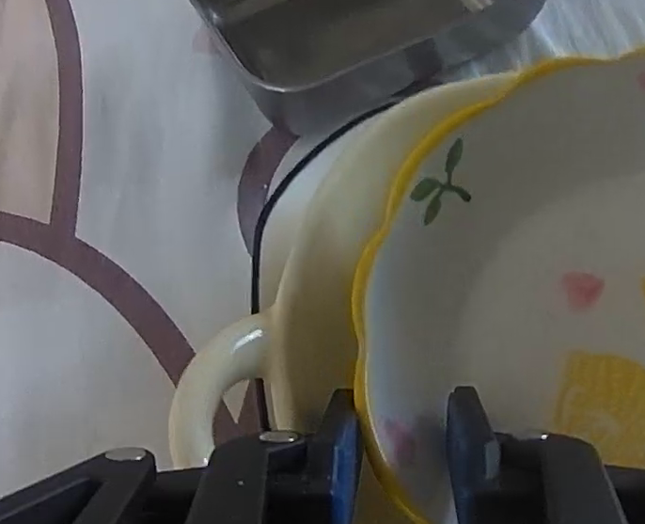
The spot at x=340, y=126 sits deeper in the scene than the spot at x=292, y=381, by 4.0 inches.
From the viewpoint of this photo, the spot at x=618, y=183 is 7.0 inches away.
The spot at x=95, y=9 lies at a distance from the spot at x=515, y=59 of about 7.4 inches.
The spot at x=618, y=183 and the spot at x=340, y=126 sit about 4.5 inches from each other.
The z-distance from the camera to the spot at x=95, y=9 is 11.7 inches.
